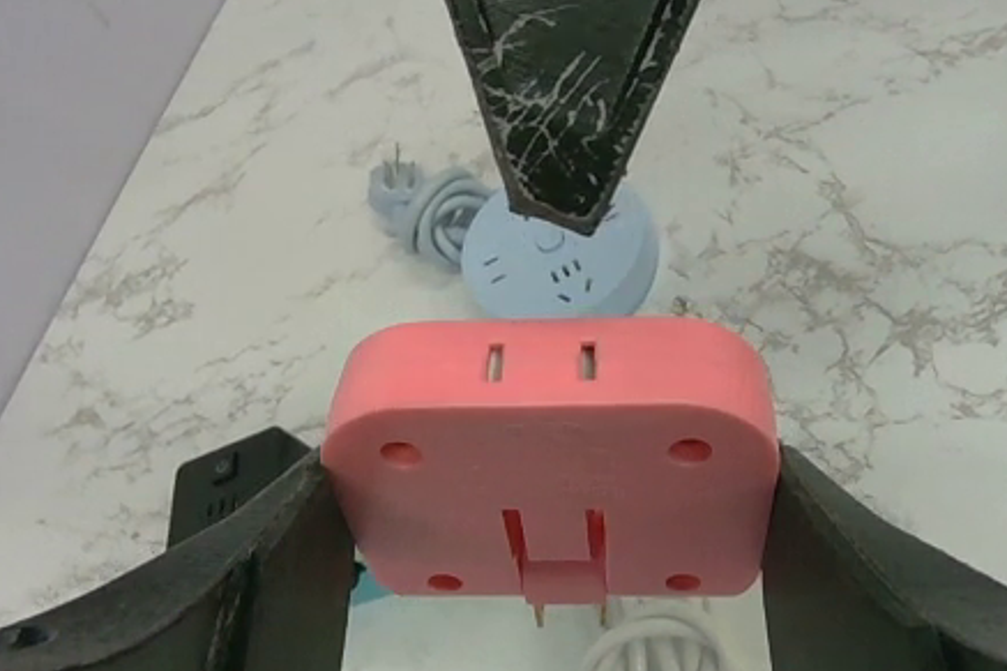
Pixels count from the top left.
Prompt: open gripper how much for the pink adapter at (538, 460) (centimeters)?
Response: Around 6.3 centimeters across.

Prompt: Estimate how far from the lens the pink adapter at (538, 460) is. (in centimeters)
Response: It's roughly 12.5 centimeters from the lens.

